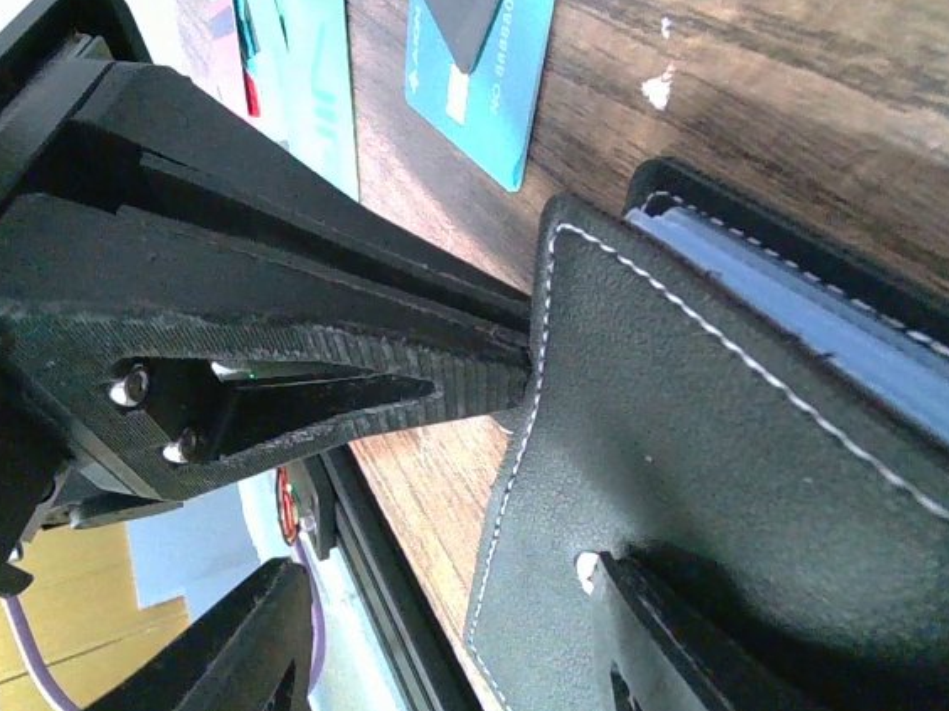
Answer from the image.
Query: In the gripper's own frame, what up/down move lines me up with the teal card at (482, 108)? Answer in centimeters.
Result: up 6.2
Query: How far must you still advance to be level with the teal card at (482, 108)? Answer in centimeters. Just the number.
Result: 6.8
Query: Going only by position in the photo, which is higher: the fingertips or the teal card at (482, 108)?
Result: the teal card at (482, 108)
